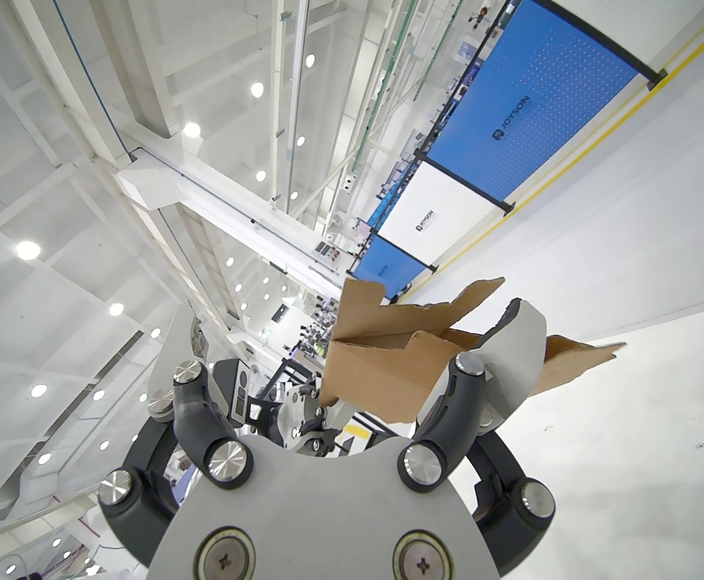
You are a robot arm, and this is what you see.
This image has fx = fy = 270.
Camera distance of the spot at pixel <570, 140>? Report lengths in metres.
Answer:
1.849 metres
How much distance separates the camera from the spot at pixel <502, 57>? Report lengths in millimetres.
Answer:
1735 millimetres
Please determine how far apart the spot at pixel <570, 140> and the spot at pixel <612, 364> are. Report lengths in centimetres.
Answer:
245.4 centimetres
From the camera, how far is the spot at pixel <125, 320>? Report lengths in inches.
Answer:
165.4 inches
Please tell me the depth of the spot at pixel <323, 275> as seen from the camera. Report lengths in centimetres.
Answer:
394.4 centimetres
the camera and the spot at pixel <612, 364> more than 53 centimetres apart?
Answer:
no
